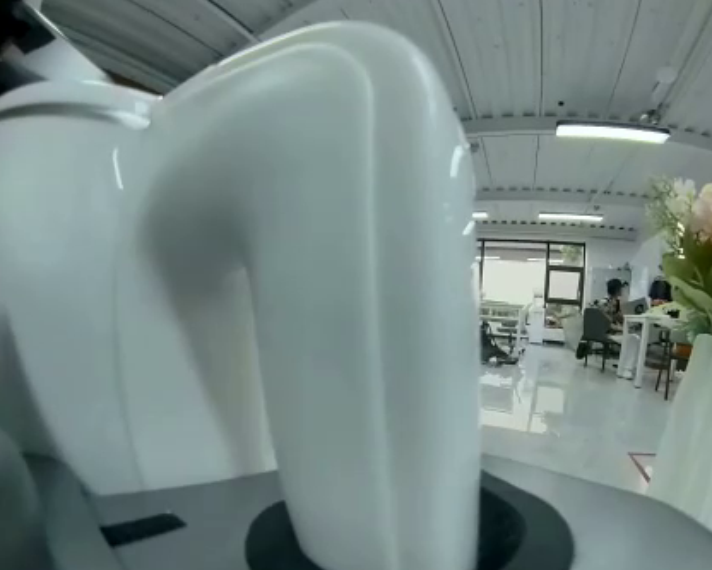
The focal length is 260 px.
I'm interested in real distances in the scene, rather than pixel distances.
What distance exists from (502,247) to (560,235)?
1.198m

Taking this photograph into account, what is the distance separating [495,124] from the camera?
2.419 meters

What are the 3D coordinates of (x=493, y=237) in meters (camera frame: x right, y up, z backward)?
(2.742, 1.046, -4.746)

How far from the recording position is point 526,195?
345.9 cm

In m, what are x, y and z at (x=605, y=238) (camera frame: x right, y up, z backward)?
(4.582, 1.053, -3.465)

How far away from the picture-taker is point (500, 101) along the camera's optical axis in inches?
82.71

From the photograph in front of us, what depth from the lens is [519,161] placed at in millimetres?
2864

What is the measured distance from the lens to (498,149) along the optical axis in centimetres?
260.4

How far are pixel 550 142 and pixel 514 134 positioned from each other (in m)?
0.447

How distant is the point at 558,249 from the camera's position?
396.6cm

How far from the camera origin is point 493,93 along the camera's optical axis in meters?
2.034

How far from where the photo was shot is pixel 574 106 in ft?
5.711
